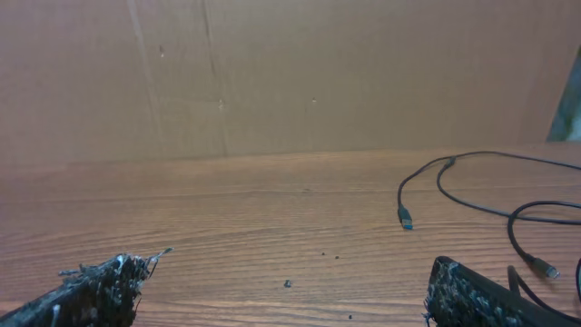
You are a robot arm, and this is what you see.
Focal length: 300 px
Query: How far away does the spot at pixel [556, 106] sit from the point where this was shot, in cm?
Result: 57.3 cm
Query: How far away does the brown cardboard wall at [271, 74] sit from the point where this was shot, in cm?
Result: 58.2 cm
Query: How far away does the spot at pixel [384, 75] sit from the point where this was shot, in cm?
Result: 57.0 cm
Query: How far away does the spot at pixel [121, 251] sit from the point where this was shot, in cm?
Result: 39.3 cm
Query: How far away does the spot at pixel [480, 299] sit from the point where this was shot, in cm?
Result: 7.2 cm
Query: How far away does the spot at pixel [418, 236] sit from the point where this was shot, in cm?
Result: 37.5 cm
